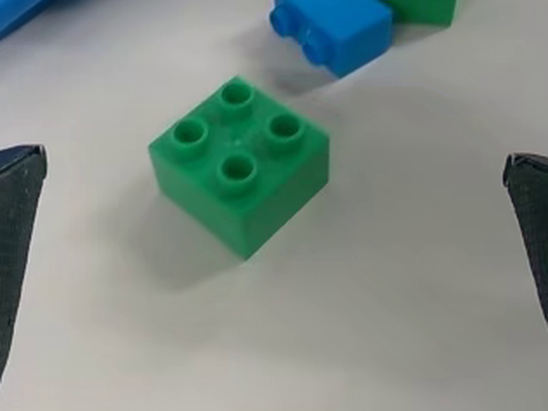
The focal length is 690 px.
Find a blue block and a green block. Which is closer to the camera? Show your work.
Blue block: pixel (342, 28), depth ≈ 19.3 cm
Green block: pixel (241, 162), depth ≈ 15.8 cm
Comparison: 15.8 < 19.3
Closer to the camera: green block
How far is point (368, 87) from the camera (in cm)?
19.7
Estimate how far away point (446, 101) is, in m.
0.189
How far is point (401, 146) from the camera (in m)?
0.181
